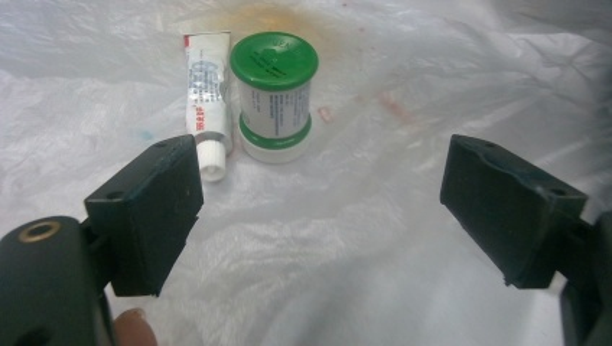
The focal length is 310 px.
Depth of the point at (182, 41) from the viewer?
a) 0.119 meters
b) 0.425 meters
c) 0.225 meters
c) 0.225 meters
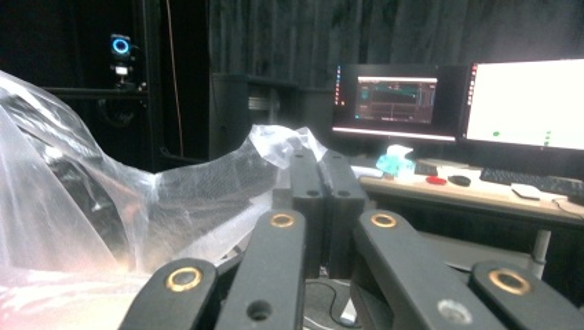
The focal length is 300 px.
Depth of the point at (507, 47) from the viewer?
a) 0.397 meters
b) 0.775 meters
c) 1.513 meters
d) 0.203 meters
c) 1.513 meters
